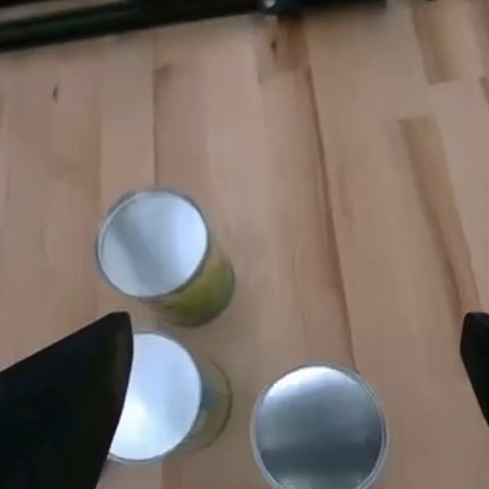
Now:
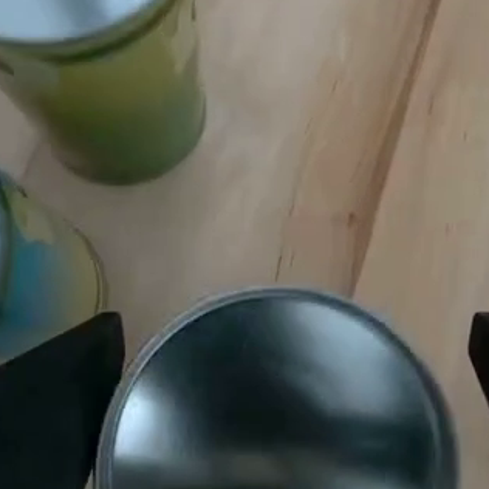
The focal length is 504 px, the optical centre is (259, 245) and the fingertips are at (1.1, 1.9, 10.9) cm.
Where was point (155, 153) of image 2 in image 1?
[221, 300]
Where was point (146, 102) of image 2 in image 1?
[212, 284]
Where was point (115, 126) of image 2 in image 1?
[202, 300]
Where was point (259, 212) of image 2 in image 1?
[282, 303]
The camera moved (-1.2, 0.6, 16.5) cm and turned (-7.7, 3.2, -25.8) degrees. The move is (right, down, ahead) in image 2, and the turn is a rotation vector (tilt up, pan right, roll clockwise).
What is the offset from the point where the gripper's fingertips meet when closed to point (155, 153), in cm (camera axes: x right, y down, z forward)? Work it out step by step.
Match in image 1: (221, 300)
Lens distortion: small
With the camera's turn undone = (221, 300) rotated by (7.7, -3.2, 25.8) degrees = (188, 206)
Parallax in y = 206 - 153 = 53 px
Pixels from centre = 206 - 245 = -39 px
Depth = (focal length × move down - pixels from centre × move ahead) / parallax = (504 × 0.6 - (-39) × 16.5) / 53 = (302.4 - (-643.5)) / 53 = 945.9 / 53 = 17.8 cm
Right of the camera = (x - centre x) × depth / focal length = (155 - 259) × 17.8 / 504 = -3.7 cm
Down from the camera = (y - centre y) × depth / focal length = (153 - 245) × 17.8 / 504 = -3.2 cm
Offset = (right, down, depth) - fingertips = (-3.7, -3.2, 17.8) - (1.1, 1.9, 10.9) = (-4.8, -5.1, 6.9) cm
Would closing now pinch that exact spot? no
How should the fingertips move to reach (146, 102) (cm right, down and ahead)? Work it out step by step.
Match in image 1: (212, 284)
Lens distortion: small
With the camera's turn undone = (212, 284) rotated by (7.7, -3.2, 25.8) degrees = (187, 188)
Parallax in y = 188 - 102 = 86 px
Pixels from centre = 188 - 245 = -57 px
Depth = (focal length × move down - pixels from centre × move ahead) / parallax = (504 × 0.6 - (-57) × 16.5) / 86 = (302.4 - (-940.5)) / 86 = 1242.9 / 86 = 14.5 cm
Right of the camera = (x - centre x) × depth / focal length = (146 - 259) × 14.5 / 504 = -3.3 cm
Down from the camera = (y - centre y) × depth / focal length = (102 - 245) × 14.5 / 504 = -4.1 cm
Offset = (right, down, depth) - fingertips = (-3.3, -4.1, 14.5) - (1.1, 1.9, 10.9) = (-4.4, -6.0, 3.6) cm
Would closing now pinch that exact spot? no
